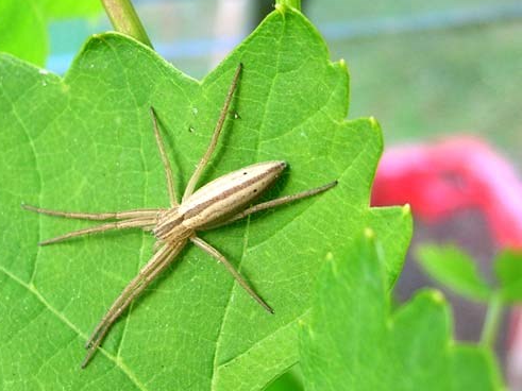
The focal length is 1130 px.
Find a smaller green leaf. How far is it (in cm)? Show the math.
Position in the image: (454, 271)
Opposite edges: (420, 248), (490, 295)
Size in pixels = sqrt((490 - 420)**2 + (295 - 248)**2) = 84 px
Real size ~ 1.9 cm
Depth = focal length * real size / size in pixels = 1130 * 1.9 / 84 = 25.6 cm
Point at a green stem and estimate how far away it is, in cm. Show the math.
Position in the image: (492, 321)
Opposite edges: (487, 346), (498, 291)
Size in pixels = sqrt((498 - 487)**2 + (346 - 291)**2) = 56 px
Real size ~ 1.3 cm
Depth = focal length * real size / size in pixels = 1130 * 1.3 / 56 = 26.2 cm
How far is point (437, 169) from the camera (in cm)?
35.4
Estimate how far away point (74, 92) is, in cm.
14.0
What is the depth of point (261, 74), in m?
0.135
